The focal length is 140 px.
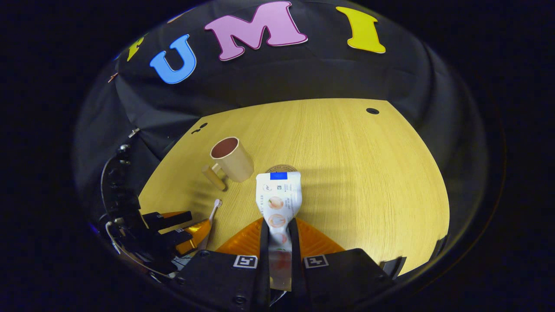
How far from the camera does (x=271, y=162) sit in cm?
37.1

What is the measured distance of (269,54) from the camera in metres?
0.397

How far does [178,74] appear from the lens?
43.7 cm

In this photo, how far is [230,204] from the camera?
307 mm

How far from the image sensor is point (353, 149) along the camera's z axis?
12.67 inches

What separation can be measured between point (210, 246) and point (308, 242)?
273mm

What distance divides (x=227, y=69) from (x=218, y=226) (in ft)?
2.207

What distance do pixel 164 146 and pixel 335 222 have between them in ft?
3.826

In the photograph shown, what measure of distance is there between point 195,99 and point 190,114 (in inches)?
5.89

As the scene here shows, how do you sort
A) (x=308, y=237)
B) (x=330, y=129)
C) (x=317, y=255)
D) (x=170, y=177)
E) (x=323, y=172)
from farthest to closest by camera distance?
(x=170, y=177) > (x=330, y=129) > (x=323, y=172) > (x=308, y=237) > (x=317, y=255)

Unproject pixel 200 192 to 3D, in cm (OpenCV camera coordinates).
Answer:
(-23.2, 11.0, 36.0)

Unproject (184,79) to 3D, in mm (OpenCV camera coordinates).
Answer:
(-490, -478, 483)

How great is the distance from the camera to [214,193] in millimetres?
344

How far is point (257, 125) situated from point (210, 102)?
39.2 cm

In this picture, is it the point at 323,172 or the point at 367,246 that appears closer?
the point at 367,246

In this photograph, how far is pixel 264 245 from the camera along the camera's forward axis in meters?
0.088

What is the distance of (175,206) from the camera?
34.3 cm

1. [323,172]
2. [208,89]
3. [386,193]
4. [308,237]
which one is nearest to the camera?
[308,237]

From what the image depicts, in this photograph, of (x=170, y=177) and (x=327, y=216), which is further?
(x=170, y=177)

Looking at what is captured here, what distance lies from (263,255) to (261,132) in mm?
456

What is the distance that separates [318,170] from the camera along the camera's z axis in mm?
311

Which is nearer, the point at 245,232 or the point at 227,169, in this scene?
the point at 245,232

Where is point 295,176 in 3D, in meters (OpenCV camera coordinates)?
(0.017, 0.019, 0.139)
